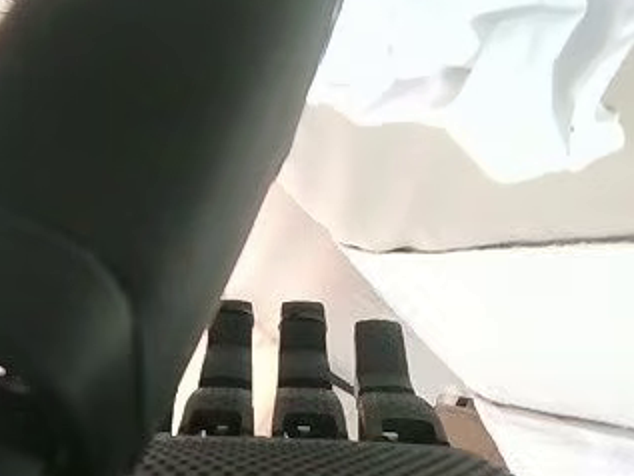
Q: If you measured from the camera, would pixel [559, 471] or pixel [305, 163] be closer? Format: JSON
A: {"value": "pixel [305, 163]"}
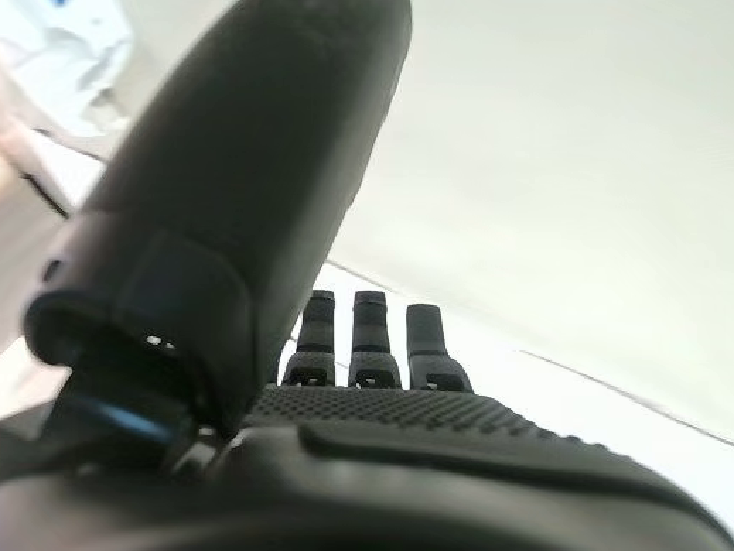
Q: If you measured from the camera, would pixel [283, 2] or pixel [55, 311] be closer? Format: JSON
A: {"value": "pixel [55, 311]"}
